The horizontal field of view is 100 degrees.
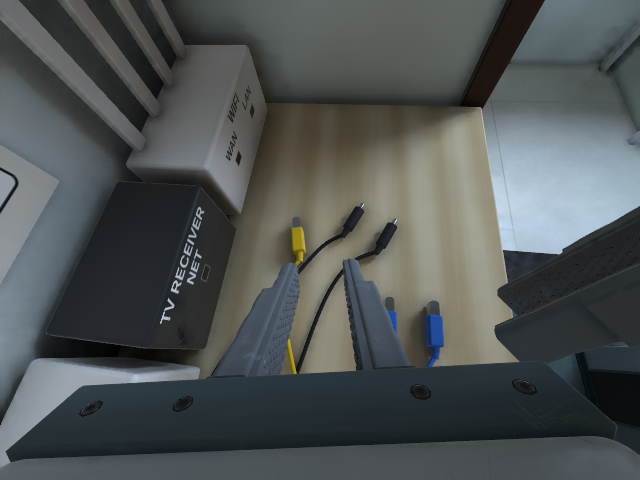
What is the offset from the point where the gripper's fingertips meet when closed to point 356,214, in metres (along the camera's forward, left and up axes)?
(0.083, -0.039, 0.055)

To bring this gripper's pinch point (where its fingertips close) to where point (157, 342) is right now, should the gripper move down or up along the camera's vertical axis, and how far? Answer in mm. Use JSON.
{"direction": "down", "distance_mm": 45}

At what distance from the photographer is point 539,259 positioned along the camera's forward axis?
113.8 cm

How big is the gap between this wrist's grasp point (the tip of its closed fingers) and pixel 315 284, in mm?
71

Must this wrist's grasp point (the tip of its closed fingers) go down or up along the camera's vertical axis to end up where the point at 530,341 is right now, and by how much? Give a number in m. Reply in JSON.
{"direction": "down", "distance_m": 0.025}

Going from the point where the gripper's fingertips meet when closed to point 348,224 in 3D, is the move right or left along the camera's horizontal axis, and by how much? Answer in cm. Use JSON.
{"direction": "right", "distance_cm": 2.9}

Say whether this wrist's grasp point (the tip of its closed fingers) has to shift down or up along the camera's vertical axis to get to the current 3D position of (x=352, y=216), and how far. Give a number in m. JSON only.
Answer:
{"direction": "up", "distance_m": 0.053}

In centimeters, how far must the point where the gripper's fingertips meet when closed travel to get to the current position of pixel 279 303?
7.0

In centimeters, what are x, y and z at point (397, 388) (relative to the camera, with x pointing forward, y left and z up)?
(6.6, -1.9, -3.6)

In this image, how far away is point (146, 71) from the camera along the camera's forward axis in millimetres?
273

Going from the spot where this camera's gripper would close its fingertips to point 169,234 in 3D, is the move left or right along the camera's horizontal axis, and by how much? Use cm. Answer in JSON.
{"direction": "left", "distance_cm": 11.9}

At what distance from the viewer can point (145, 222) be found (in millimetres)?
216

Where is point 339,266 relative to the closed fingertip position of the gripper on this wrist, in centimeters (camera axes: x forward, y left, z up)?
(7.4, -2.0, 0.0)

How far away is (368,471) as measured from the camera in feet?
0.16

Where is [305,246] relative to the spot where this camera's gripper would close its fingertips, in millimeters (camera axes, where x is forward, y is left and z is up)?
(86, 17, 20)

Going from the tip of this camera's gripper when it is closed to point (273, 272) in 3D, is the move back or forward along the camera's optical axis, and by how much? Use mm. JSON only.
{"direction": "forward", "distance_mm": 77}

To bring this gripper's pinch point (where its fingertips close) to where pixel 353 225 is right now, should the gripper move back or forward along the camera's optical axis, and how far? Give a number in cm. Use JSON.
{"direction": "forward", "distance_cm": 8.0}

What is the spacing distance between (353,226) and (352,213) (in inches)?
0.59

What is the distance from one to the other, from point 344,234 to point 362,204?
42 millimetres
